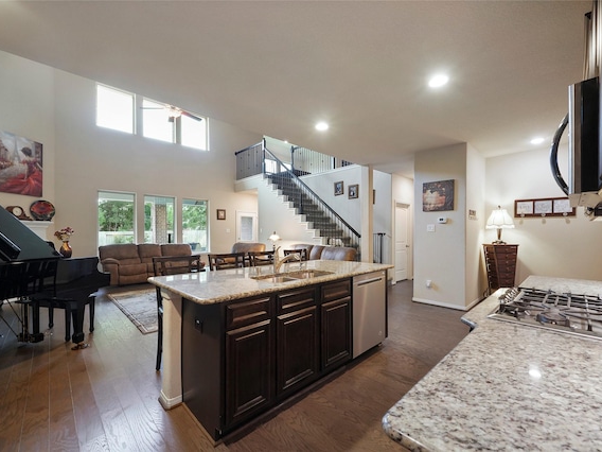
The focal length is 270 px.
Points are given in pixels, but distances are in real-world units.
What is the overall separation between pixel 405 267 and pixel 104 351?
6.08 metres

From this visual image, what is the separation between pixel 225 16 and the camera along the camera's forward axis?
1.71m

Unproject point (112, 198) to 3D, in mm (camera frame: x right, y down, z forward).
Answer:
(-4923, -712, 7244)

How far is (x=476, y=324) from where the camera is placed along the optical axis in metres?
1.06

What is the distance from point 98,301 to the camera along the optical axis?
16.0ft

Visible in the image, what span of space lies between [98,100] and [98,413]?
304 inches

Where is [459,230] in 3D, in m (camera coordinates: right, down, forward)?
(2.45, 0.07, 4.07)

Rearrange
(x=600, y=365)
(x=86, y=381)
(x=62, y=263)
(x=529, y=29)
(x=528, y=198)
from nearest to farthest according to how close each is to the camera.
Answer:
(x=600, y=365) → (x=529, y=29) → (x=86, y=381) → (x=62, y=263) → (x=528, y=198)

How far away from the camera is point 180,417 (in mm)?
1895

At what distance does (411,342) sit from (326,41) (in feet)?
10.0

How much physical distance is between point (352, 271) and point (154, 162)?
7.34m

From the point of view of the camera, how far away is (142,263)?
6.50 meters

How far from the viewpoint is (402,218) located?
6.62 m

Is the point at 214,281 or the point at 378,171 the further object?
the point at 378,171

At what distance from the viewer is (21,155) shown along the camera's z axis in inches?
206

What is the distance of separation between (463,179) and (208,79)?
3734mm

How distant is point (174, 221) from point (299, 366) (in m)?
7.27

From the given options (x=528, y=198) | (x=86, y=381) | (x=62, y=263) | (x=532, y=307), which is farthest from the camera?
(x=528, y=198)

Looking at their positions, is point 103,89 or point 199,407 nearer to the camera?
point 199,407

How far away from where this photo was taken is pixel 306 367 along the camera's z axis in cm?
211

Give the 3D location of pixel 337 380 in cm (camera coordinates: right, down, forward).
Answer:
(32, 132, 231)

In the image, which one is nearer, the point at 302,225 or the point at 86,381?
the point at 86,381

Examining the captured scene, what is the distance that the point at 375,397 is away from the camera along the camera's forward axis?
2066 millimetres
